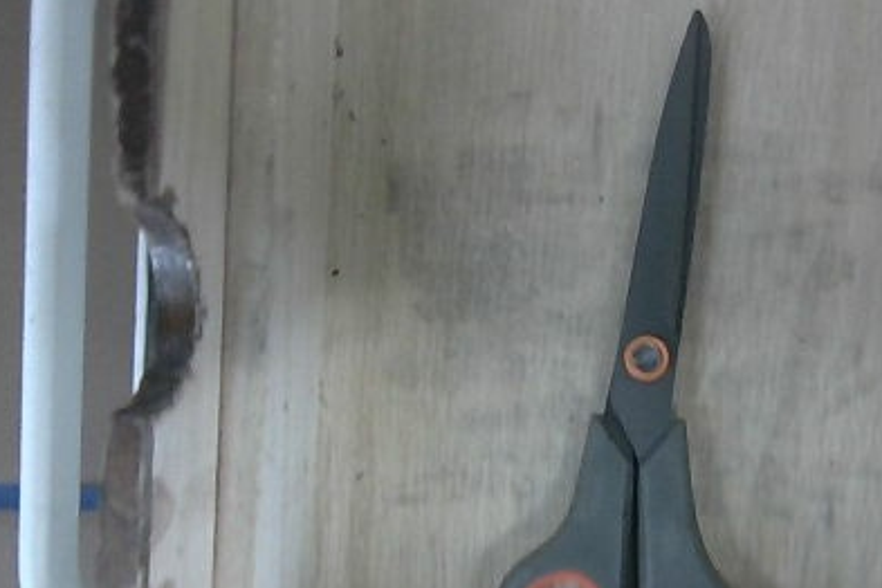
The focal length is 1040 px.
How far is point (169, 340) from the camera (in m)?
0.205
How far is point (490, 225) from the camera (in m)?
0.249
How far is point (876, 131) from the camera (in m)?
0.238
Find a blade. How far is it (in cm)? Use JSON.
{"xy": [640, 402], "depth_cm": 24.0}
